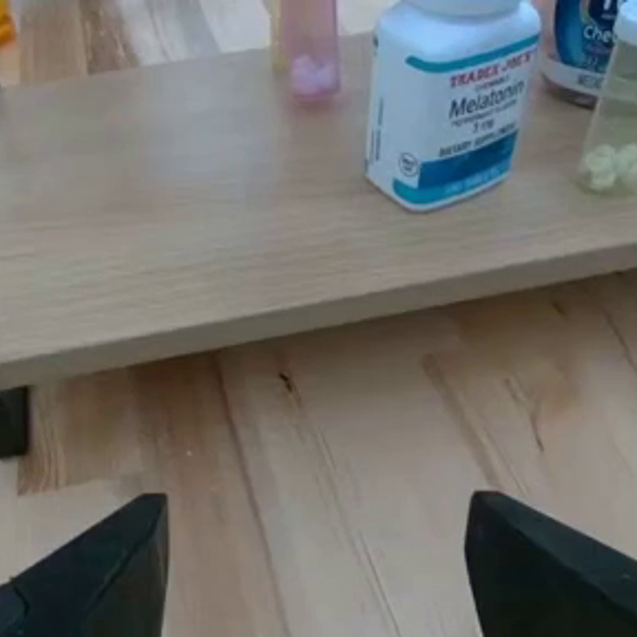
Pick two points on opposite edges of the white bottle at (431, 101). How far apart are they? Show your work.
Physical span ~ 5.4 cm
Opposite edges: (372, 97), (522, 109)
Apparent span = sqrt((522 - 372)**2 + (109 - 97)**2) = 150 px
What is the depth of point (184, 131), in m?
0.316
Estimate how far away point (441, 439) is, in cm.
25.7
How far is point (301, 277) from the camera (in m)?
0.247
